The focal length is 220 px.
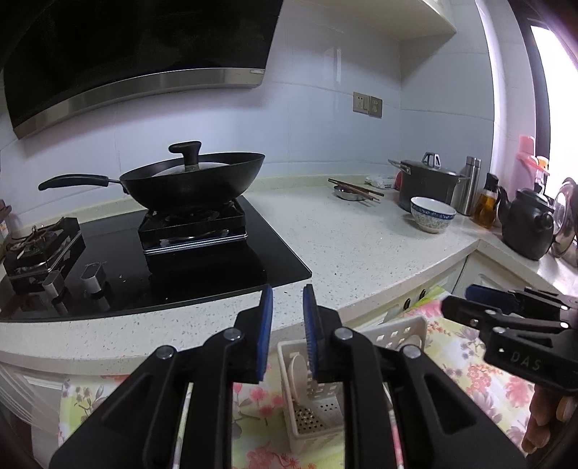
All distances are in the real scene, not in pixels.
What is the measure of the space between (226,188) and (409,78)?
105.9 cm

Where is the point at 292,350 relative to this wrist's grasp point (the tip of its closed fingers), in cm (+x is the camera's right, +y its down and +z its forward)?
(0.4, 5.8, 3.7)

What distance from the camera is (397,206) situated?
2.223 feet

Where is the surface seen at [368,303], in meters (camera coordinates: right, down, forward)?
(0.118, 0.097, 0.301)

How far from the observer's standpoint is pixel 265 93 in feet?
2.136

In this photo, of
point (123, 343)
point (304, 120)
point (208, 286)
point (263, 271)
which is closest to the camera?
point (123, 343)

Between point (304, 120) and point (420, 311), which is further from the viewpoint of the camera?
point (304, 120)

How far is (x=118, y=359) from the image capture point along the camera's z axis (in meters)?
0.171

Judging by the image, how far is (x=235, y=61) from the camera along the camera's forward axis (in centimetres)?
46.6

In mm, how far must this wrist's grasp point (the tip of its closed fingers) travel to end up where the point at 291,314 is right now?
146

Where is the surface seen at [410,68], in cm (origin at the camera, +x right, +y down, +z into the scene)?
(60.0, -82.8, 72.4)

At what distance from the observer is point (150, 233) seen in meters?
0.348

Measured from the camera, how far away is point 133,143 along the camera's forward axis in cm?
54.3

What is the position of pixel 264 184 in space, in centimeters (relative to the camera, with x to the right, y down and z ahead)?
(-8.6, -19.1, 78.9)

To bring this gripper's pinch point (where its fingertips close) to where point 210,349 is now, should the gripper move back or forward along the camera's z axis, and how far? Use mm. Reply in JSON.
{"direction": "back", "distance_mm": 65}

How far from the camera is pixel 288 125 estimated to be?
2.413ft

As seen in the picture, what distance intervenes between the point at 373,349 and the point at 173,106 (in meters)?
0.772

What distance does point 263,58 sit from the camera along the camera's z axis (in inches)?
18.98

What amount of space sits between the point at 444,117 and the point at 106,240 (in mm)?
1256

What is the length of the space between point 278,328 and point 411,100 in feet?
3.715

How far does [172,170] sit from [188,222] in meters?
0.131

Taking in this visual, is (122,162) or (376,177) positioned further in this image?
(376,177)

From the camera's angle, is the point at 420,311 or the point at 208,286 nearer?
the point at 208,286

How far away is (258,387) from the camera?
25.3cm

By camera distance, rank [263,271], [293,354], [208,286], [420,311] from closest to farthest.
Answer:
[293,354] → [208,286] → [263,271] → [420,311]

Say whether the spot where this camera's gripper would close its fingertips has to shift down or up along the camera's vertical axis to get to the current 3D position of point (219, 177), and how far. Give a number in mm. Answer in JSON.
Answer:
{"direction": "up", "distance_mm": 130}

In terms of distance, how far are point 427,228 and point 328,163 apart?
1.674ft
